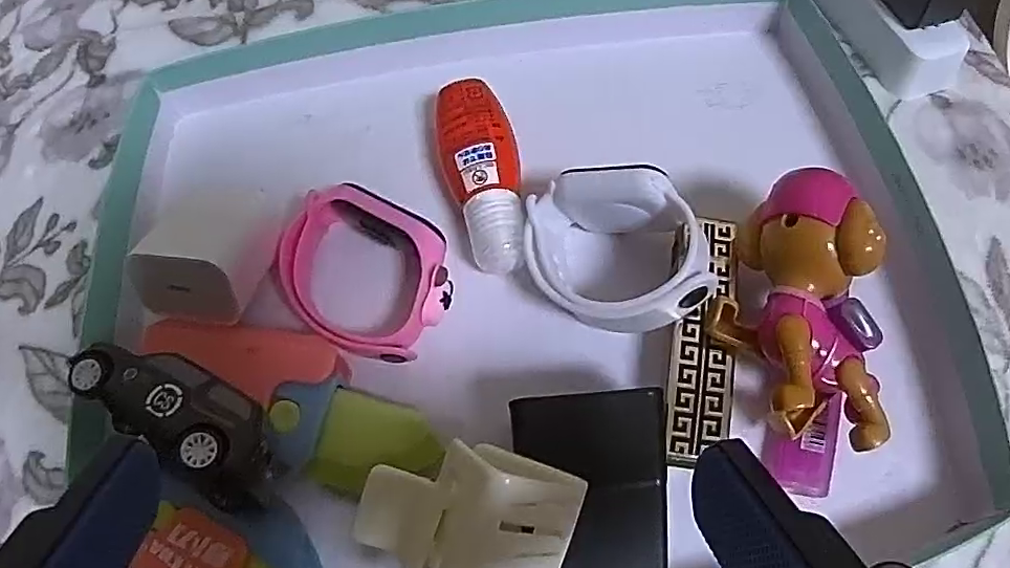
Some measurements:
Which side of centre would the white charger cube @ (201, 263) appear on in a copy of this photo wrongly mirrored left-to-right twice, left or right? Left.
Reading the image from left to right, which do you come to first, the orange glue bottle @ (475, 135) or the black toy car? The black toy car.
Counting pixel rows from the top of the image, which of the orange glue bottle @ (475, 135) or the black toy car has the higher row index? The black toy car.
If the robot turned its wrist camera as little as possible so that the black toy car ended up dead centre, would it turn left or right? Left.
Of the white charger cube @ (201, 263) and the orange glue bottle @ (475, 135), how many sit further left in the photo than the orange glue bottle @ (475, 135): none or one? One.
